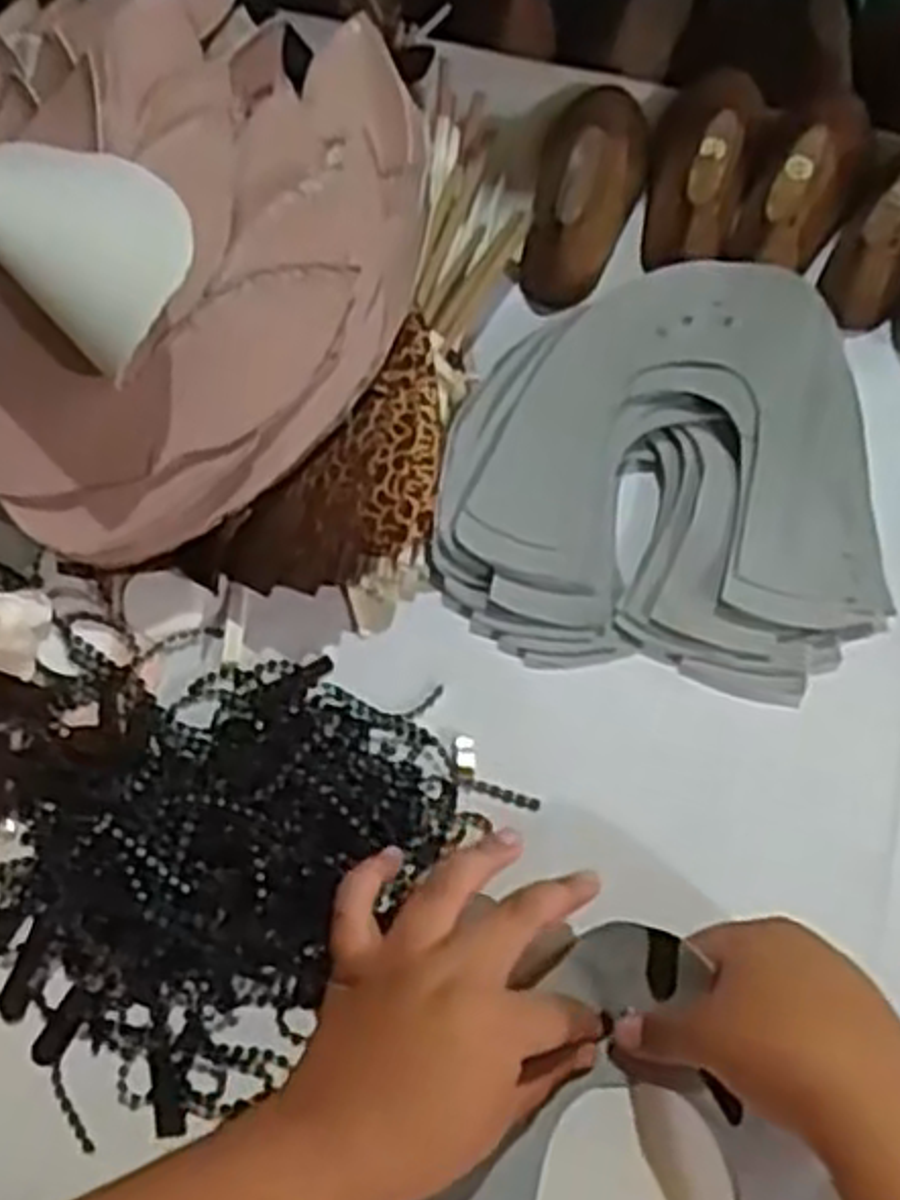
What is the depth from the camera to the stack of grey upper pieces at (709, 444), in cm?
54.1
